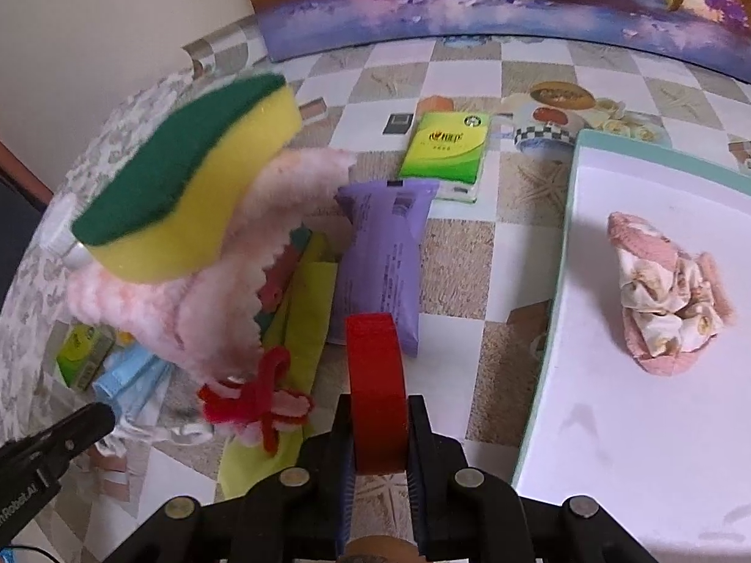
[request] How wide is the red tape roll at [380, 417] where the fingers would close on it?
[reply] Probably around 1.5 cm.
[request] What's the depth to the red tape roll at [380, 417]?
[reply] Estimated at 10.0 cm.
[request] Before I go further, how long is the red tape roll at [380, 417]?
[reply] About 4.9 cm.
